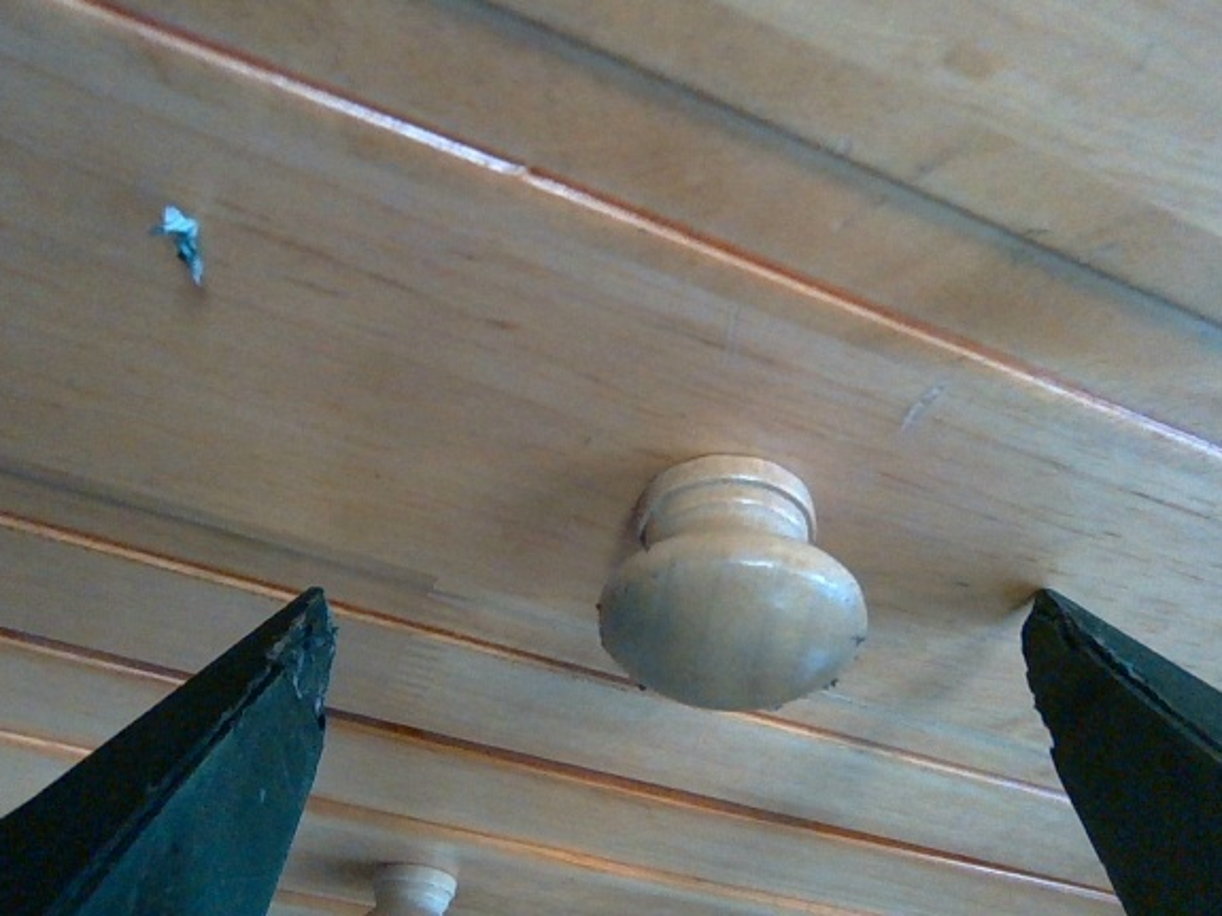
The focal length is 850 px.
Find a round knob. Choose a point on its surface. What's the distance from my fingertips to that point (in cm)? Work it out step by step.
Where the fingertips would meet: pixel (663, 606), depth ~ 10.0 cm
Round knob: pixel (730, 617), depth ~ 7.8 cm
Forward = object depth - fingertip depth = 7.8 - 10.0 = -2.2 cm
Right of the fingertips ~ 0.4 cm
Down from the fingertips ~ -0.4 cm
Straight-line distance = sqrt(forward**2 + right**2 + down**2) = sqrt((-2.2)**2 + 0.4**2 + (-0.4)**2) = 2.3 cm
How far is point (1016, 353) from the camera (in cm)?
7.7
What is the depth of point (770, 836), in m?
0.164
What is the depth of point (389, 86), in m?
0.063
